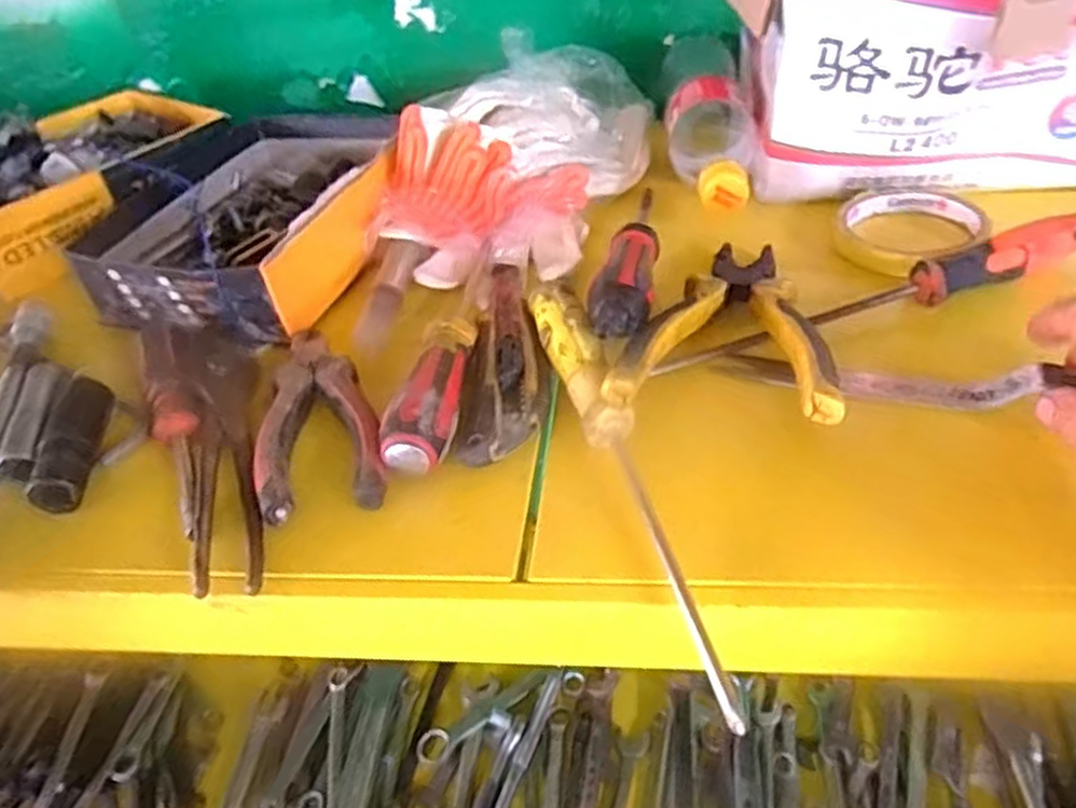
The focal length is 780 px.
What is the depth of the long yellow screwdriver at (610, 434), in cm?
34.6
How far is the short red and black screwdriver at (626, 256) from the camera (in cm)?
43.4
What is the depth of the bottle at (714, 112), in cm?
54.9
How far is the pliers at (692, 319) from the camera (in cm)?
41.3
